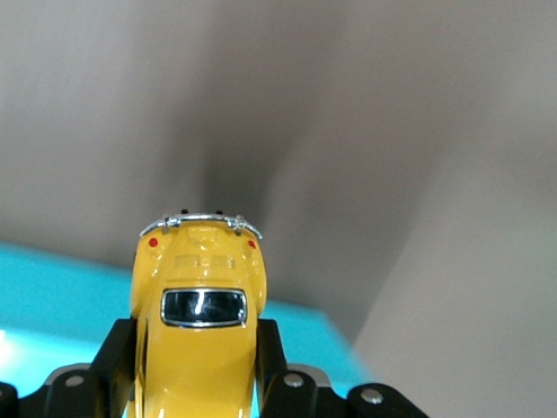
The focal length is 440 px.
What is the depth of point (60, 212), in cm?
31.1
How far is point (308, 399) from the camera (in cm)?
10.9
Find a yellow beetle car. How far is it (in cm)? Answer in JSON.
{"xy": [200, 275], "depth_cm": 13.8}
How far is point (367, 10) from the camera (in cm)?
30.2
